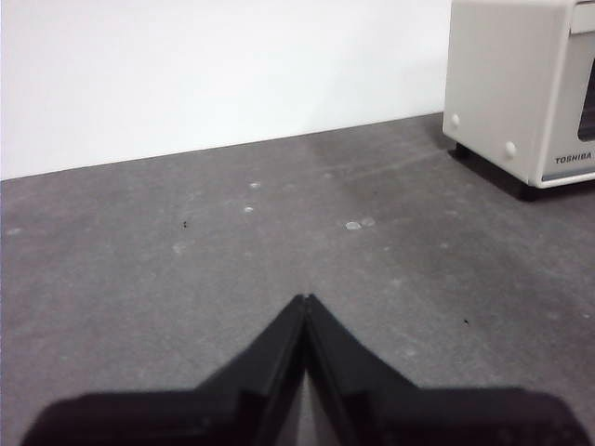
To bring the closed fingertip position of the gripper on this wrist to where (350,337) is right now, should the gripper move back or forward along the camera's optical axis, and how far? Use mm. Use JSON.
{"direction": "back", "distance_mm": 23}

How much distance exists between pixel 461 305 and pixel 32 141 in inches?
26.92

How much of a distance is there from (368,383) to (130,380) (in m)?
0.27

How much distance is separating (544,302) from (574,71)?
0.701 ft

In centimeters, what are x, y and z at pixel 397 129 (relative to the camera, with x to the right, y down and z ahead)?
(16.1, -16.2, 72.9)

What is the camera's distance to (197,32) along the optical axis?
65.4 cm

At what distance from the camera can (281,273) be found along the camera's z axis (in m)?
0.40

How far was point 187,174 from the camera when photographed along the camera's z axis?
64.0 centimetres

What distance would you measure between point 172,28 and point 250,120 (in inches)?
7.19

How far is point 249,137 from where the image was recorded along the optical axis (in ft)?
2.46

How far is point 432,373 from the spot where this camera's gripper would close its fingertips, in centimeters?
19.3

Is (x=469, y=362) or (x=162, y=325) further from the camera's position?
(x=162, y=325)

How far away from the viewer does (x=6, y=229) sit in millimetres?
533

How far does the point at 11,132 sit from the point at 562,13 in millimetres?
745

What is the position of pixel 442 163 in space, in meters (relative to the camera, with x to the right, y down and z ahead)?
(0.192, -0.083, 0.584)

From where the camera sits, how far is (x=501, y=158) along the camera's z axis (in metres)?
0.48

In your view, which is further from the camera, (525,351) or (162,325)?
(162,325)

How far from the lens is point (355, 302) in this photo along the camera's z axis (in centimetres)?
35.1

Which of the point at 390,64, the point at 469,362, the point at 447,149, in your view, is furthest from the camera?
the point at 390,64

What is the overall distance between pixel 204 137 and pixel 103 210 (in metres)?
0.24

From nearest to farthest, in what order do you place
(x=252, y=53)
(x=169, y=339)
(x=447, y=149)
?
(x=169, y=339) → (x=447, y=149) → (x=252, y=53)

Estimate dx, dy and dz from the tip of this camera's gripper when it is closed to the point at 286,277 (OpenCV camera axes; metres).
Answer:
(-0.017, 0.020, 0.267)

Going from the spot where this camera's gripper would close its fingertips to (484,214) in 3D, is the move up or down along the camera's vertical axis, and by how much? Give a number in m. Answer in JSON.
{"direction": "up", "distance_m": 0.040}

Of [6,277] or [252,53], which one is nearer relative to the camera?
[6,277]

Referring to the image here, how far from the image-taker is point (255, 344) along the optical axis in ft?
0.32

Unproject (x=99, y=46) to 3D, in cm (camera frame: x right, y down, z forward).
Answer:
(-30.7, -26.5, 63.4)

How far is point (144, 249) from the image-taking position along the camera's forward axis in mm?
458
